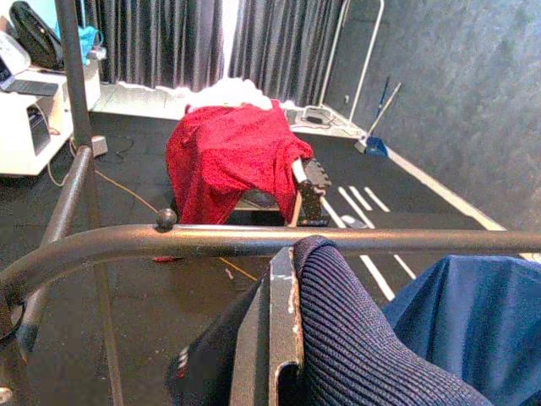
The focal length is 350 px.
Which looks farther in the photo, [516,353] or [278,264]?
[516,353]

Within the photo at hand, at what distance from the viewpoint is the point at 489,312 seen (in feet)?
1.546

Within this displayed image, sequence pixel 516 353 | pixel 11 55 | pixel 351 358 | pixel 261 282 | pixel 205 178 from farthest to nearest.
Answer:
pixel 11 55, pixel 205 178, pixel 516 353, pixel 261 282, pixel 351 358

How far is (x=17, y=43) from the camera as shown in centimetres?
153.3

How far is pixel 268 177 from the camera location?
1.202 m

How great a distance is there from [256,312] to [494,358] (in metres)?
0.543

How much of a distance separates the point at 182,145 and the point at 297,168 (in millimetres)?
457

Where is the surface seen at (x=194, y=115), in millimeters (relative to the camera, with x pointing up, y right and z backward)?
(367, -326, -1421)

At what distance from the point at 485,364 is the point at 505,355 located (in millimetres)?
29

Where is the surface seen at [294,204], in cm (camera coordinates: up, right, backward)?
(-0.3, 7.7, -122.0)

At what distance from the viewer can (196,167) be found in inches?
44.11

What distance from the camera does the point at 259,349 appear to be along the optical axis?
0.068m

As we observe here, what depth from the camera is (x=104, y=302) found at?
56.3cm

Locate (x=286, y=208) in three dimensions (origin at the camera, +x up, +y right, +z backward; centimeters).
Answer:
(-1.8, 4.7, -122.4)

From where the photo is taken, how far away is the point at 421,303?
1.642ft

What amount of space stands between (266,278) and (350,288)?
0.020 meters

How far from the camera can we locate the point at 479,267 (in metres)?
0.468

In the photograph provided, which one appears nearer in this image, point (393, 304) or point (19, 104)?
point (393, 304)

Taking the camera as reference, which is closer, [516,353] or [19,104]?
[516,353]

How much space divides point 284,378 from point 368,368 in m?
0.016

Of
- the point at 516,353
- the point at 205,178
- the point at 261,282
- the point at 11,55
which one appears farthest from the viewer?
the point at 11,55

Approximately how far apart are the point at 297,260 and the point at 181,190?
1.189 metres

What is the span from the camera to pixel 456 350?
484 millimetres
